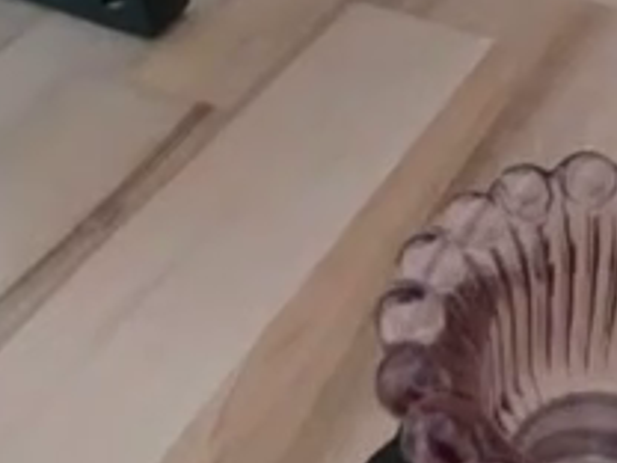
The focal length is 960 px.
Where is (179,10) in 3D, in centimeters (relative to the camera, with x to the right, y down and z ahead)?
(-3.1, -5.7, 26.4)

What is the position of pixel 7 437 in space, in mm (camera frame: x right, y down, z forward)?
(-53, 38, 185)

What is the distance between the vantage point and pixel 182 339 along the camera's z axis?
7.62 inches

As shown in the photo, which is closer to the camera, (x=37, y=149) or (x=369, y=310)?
(x=369, y=310)

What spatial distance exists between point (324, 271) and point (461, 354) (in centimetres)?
12.5

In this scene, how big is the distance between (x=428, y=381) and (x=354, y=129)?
0.528 ft

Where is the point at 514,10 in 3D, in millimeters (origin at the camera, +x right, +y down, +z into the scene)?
(55, -58, 251)

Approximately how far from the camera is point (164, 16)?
0.262 m

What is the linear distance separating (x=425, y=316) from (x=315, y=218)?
0.454ft

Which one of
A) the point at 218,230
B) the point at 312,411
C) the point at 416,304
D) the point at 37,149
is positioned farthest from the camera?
the point at 37,149

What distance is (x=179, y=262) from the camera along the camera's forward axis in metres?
0.208

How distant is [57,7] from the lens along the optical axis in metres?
0.272

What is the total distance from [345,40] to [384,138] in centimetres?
3.8

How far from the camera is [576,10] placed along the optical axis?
248 mm

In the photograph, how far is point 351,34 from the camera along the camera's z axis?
9.94 inches

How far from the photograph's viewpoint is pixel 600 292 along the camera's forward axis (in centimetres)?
7.9

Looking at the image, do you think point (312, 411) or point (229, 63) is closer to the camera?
point (312, 411)

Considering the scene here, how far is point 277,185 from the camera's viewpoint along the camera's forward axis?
8.61 inches

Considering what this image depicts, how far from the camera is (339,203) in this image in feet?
0.697

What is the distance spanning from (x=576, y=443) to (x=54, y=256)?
0.496 feet

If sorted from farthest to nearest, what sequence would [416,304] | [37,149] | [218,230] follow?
[37,149]
[218,230]
[416,304]

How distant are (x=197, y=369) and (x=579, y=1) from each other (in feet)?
0.462

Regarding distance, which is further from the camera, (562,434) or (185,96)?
(185,96)
